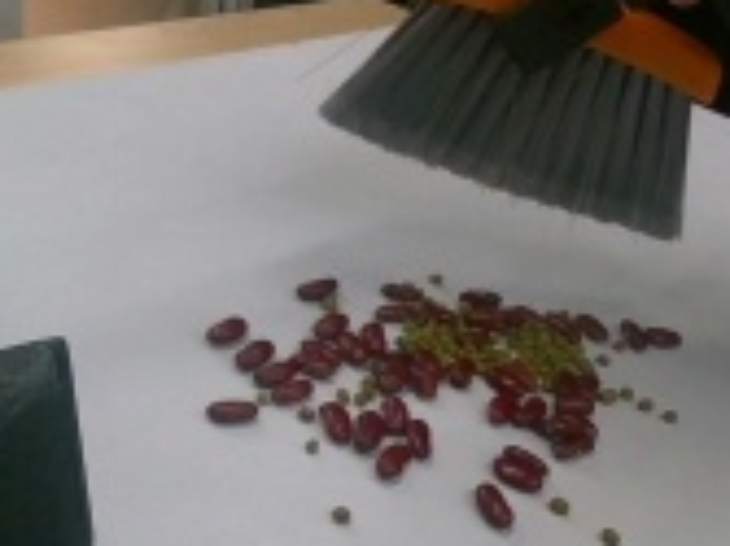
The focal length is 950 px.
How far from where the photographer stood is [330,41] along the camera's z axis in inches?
24.13

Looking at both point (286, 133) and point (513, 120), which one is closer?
point (513, 120)

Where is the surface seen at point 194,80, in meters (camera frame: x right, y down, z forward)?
(-0.086, -0.098, 0.511)

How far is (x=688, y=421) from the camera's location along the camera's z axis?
0.314 meters

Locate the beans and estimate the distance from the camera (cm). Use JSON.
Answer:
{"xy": [430, 369], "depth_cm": 31.4}

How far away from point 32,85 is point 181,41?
0.163 m

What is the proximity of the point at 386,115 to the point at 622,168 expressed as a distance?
8.8 centimetres

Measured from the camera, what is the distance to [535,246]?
16.19 inches

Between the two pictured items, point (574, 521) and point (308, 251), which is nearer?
point (574, 521)

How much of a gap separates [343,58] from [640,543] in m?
0.394

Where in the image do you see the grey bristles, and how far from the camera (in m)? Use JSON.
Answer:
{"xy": [531, 111], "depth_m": 0.338}

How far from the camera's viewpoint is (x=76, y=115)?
0.445 m

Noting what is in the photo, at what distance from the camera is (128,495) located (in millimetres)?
248

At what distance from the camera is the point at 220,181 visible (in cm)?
41.4

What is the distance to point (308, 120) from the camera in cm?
49.2

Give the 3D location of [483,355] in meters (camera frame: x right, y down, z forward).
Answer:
(0.041, 0.029, 0.325)

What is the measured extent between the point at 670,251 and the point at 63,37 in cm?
37.4

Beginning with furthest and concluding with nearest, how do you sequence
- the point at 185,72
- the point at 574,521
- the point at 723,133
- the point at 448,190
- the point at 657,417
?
the point at 723,133 > the point at 185,72 > the point at 448,190 > the point at 657,417 > the point at 574,521

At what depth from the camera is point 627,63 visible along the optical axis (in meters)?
0.335
